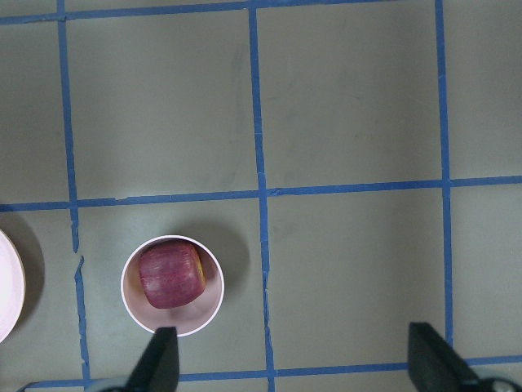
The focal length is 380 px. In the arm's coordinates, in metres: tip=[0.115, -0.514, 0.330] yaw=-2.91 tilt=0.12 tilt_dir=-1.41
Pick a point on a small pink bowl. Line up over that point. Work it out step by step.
Small pink bowl: pixel (189, 318)
Where the gripper would land: (272, 245)
Error right in the picture ~ -0.105 m
Error up in the picture ~ -0.085 m
Picture right, in the arm's axes = (cos(yaw), sin(yaw)) = (cos(-2.91), sin(-2.91)) = (-0.973, -0.230)
Picture up, in the arm's axes = (-sin(yaw), cos(yaw)) = (0.230, -0.973)
Move = error right * picture right + error up * picture up = -0.105 * (-0.973, -0.230) + (-0.085) * (0.230, -0.973) = (0.083, 0.107) m
Target = tip + move = (0.115, -0.514) + (0.083, 0.107) = (0.198, -0.407) m
Length of the move = sqrt(0.083**2 + 0.107**2) = 0.135 m
Lined up before the move (within 0.02 m)? 0.135 >= 0.02, so no
